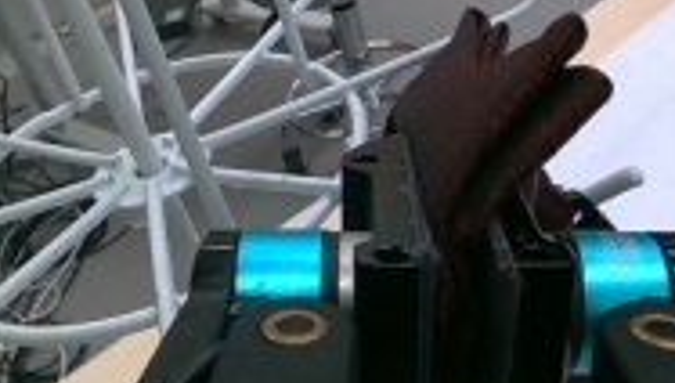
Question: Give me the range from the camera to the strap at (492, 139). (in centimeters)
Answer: Somewhere near 9.5 centimeters.

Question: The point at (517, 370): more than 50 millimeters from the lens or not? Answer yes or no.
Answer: yes

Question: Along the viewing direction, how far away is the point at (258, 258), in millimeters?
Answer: 87 millimeters, roughly.

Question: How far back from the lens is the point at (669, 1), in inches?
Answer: 22.6 inches, roughly.

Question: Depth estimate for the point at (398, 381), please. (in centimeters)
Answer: It's 8.3 centimeters away.

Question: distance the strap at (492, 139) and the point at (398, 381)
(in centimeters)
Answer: The distance is about 3.2 centimeters.

